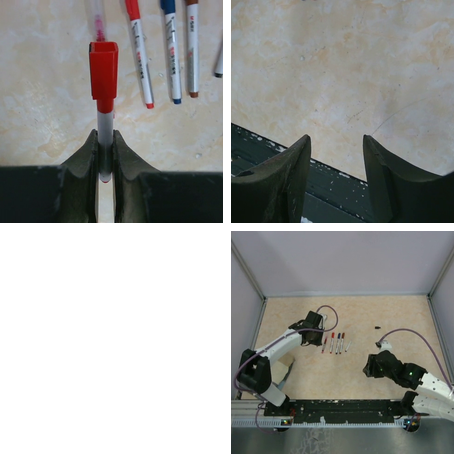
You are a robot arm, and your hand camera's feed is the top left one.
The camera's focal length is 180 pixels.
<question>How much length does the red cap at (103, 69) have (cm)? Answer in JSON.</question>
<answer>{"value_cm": 3.2}</answer>
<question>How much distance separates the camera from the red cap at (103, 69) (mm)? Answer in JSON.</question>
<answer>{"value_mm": 73}</answer>
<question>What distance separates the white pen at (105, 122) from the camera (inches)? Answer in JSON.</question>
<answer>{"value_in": 3.7}</answer>
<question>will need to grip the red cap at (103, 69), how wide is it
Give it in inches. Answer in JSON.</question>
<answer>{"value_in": 0.4}</answer>
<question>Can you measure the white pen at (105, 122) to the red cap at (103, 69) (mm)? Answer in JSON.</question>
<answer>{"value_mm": 31}</answer>
